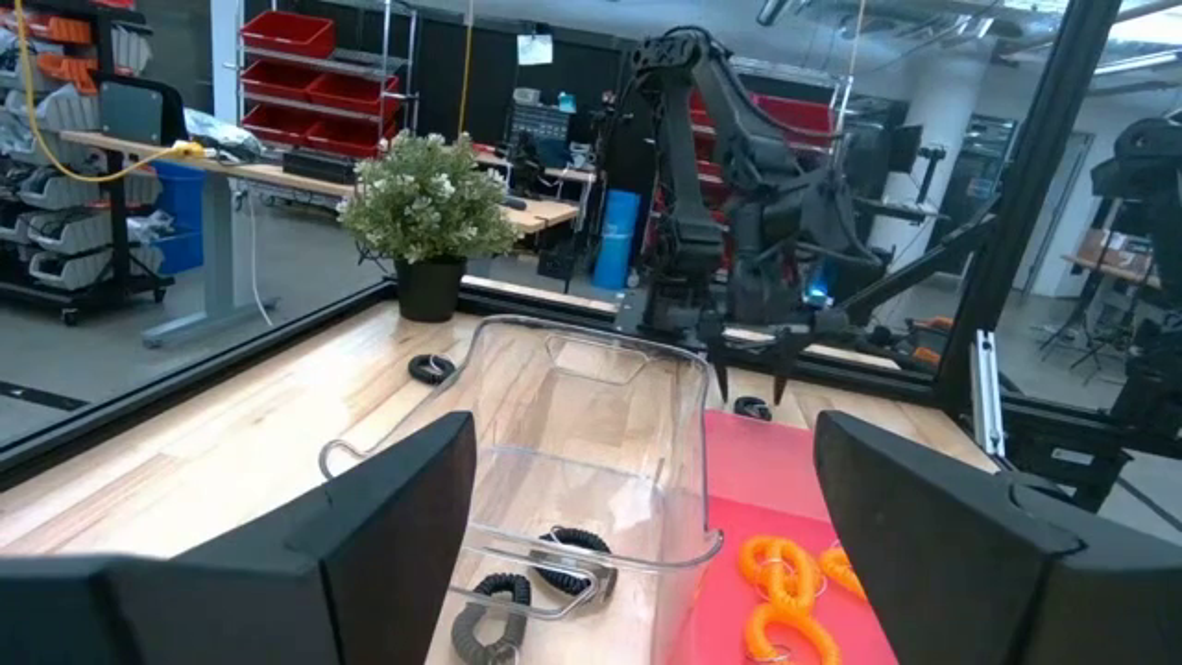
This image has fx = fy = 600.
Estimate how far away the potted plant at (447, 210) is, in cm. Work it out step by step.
Physical size ≈ 17.6 cm
Opposite edges: (378, 256), (500, 176)
Size in the image = √((500 − 378)² + (256 − 176)²) = 146 px
Distance from the camera = focal length × physical size ÷ size in the image = 600 × 17.6 ÷ 146 = 72.3 cm
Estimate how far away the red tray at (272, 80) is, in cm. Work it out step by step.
Physical size ≈ 44.1 cm
Opposite edges: (245, 74), (308, 85)
Size in the image = √((308 − 245)² + (85 − 74)²) = 64 px
Distance from the camera = focal length × physical size ÷ size in the image = 600 × 44.1 ÷ 64 = 413.4 cm
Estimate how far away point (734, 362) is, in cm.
80.3
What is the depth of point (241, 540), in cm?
6.1
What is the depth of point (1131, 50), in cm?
384.3
